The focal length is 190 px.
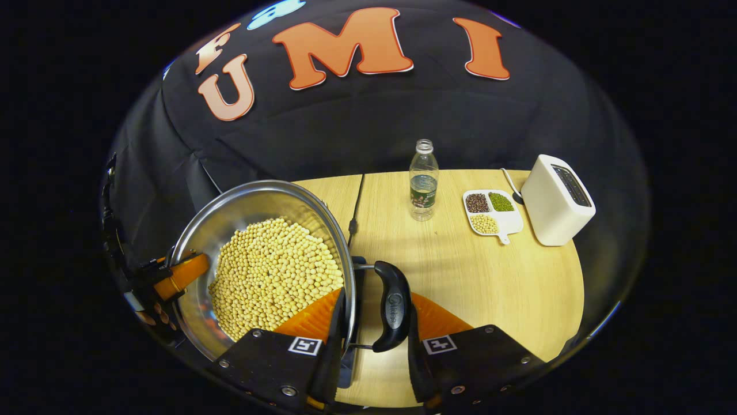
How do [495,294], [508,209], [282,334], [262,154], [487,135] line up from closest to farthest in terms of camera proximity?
[282,334] < [495,294] < [508,209] < [487,135] < [262,154]

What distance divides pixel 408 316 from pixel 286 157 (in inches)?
28.34

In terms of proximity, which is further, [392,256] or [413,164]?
[392,256]

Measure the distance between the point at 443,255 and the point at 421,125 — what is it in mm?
422

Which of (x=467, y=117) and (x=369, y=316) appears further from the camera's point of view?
(x=467, y=117)

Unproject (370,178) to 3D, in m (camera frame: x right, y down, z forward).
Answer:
(0.004, -0.128, 0.621)

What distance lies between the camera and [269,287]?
6.79 inches

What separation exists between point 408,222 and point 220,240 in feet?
1.340

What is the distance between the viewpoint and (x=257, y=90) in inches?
15.05

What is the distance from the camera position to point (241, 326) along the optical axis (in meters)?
0.136

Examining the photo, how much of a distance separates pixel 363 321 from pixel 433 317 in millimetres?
282

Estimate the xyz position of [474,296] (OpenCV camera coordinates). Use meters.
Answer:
(0.209, 0.192, 0.289)

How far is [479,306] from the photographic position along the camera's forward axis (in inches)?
10.65

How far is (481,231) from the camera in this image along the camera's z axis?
367 millimetres

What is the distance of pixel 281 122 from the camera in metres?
0.505

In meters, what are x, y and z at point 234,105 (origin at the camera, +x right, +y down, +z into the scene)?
(-0.491, -0.437, 0.425)

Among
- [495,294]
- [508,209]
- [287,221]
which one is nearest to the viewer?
[287,221]

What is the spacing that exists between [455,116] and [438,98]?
0.082m

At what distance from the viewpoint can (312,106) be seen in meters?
0.459

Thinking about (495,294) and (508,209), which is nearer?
(495,294)

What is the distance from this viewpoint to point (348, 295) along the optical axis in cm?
11.2

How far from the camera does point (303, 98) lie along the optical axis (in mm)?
431

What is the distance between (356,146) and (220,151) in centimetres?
65.3
